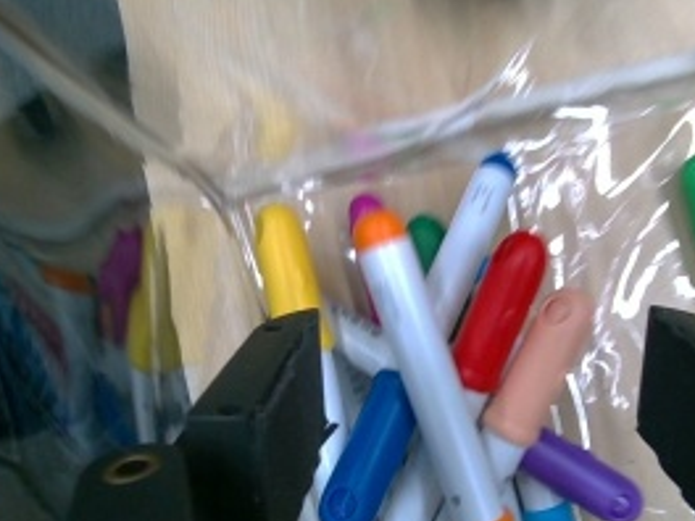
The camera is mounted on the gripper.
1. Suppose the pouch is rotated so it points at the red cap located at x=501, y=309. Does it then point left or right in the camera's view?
Left
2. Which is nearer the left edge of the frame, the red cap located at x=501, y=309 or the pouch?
The red cap
